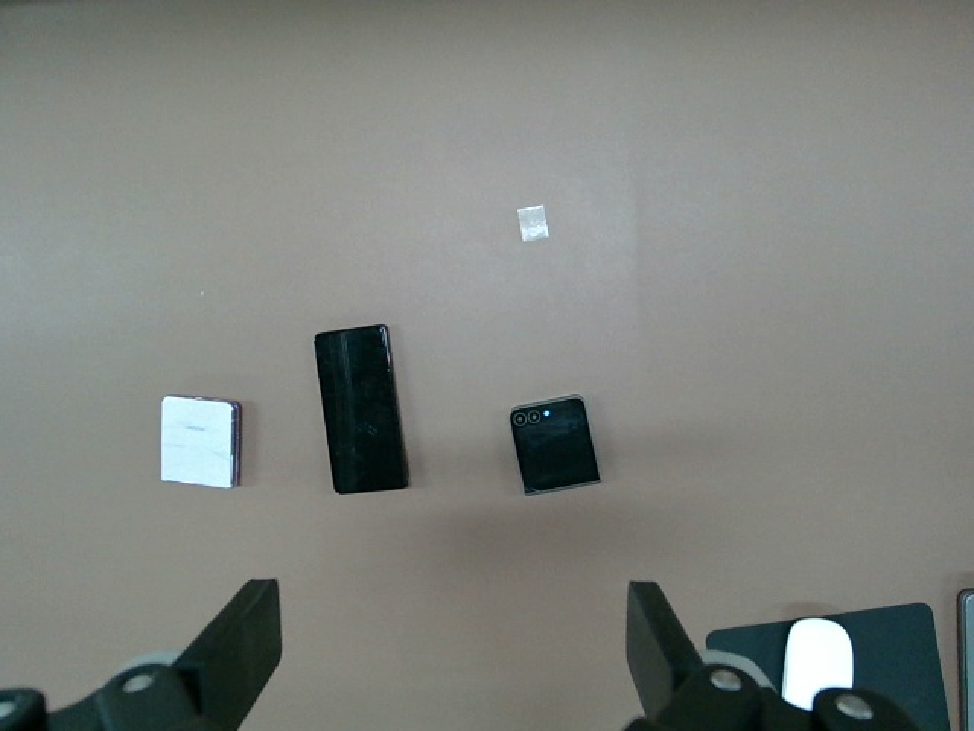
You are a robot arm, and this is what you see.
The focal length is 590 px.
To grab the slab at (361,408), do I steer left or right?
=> left
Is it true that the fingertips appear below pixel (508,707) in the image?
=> no
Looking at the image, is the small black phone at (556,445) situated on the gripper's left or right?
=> right
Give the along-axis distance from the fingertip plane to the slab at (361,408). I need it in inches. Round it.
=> 16
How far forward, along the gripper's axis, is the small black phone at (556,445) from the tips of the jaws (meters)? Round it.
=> 0.38
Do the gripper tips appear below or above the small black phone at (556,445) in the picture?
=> below
